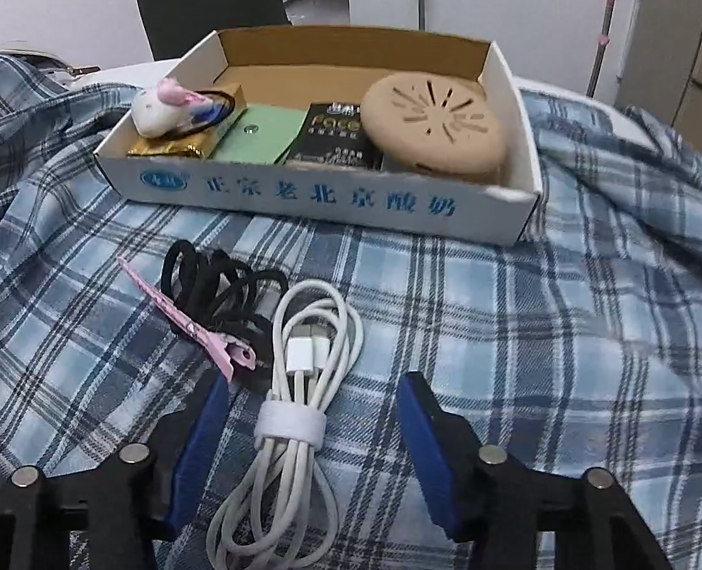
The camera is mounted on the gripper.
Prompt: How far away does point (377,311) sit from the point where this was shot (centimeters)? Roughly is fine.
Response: Looks like 17cm.

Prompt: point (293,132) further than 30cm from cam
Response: no

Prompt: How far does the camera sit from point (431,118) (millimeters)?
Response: The camera is 185mm from point (431,118).

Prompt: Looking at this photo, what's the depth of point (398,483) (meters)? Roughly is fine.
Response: It's about 0.12m away.

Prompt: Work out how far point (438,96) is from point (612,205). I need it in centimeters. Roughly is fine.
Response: That's roughly 14cm.

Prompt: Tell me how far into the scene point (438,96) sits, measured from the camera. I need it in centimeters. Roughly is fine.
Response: Somewhere near 20cm.

